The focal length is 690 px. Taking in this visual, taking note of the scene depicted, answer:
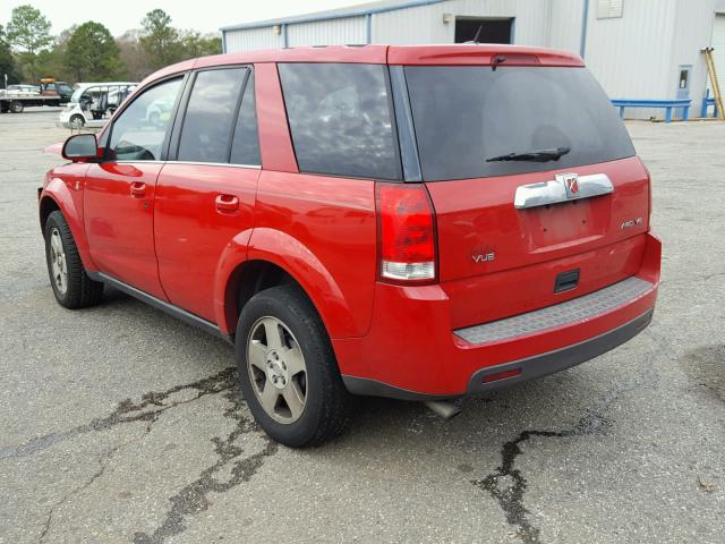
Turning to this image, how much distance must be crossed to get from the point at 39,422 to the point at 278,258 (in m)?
1.64

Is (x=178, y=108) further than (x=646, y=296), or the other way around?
(x=178, y=108)

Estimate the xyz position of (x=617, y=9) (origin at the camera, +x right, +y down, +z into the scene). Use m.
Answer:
(9.75, -10.00, 26.28)

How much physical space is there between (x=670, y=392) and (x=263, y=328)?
2.27 meters

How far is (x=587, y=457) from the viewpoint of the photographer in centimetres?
317

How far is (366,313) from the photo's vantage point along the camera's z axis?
274 cm

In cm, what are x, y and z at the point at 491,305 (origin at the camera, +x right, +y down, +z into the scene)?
(53, 14, 281)

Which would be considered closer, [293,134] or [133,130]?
[293,134]

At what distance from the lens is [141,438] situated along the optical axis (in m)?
3.41

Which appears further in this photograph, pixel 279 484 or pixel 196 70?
pixel 196 70

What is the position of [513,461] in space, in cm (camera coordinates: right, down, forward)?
(69, 87, 314)

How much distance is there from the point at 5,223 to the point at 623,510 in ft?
28.4

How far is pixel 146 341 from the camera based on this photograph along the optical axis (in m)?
4.70

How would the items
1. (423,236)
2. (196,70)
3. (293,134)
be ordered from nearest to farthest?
(423,236) < (293,134) < (196,70)

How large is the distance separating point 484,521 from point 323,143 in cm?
170

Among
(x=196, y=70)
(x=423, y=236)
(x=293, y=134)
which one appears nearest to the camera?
(x=423, y=236)

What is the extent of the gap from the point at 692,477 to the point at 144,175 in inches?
129

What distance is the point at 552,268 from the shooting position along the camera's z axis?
9.78 ft

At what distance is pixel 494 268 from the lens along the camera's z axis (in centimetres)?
278

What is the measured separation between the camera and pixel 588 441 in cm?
331

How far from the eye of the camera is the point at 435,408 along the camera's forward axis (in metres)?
2.89

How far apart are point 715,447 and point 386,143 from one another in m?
2.11

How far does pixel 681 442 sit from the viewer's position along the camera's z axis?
129 inches
